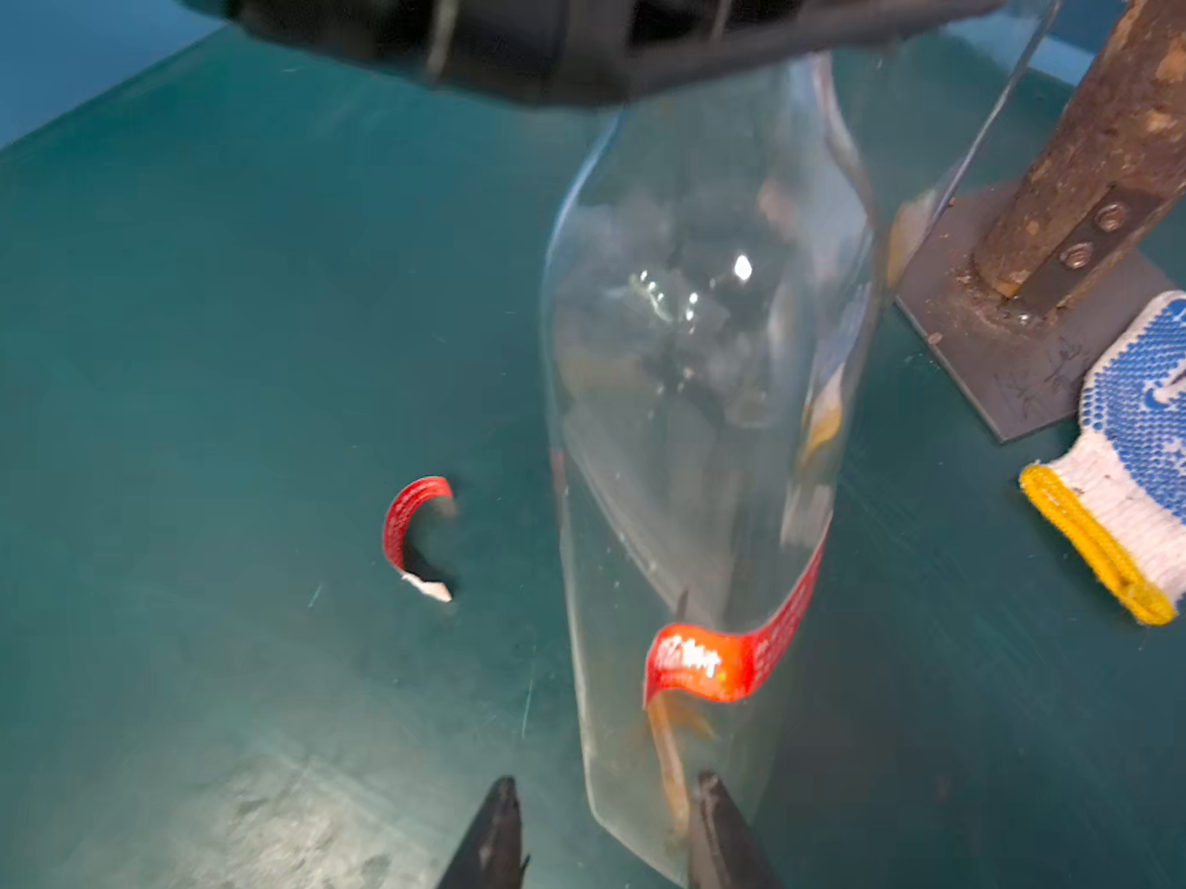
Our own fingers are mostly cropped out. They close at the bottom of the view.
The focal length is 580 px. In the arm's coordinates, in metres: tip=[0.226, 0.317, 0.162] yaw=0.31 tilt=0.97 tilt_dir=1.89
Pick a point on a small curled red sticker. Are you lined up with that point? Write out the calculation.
Small curled red sticker: at (422, 491)
Going straight down, the gripper lands at: (604, 823)
Offset right in the image ≈ -0.089 m
Offset up in the image ≈ 0.133 m
Image right, in the arm's axes = (cos(yaw), sin(yaw)) = (cos(0.31), sin(0.31)) = (0.952, 0.305)
Image up, in the arm's axes = (-sin(yaw), cos(yaw)) = (-0.305, 0.952)
Move = offset right × image right + offset up × image up = -0.089 × (0.952, 0.305) + 0.133 × (-0.305, 0.952) = (-0.125, 0.099) m
New position = tip + move = (0.226, 0.317) + (-0.125, 0.099) = (0.101, 0.416) m
Length of the move = √((-0.125)² + 0.099²) = 0.159 m
Lined up (within 0.02 m)? 0.159 ≥ 0.02, so no
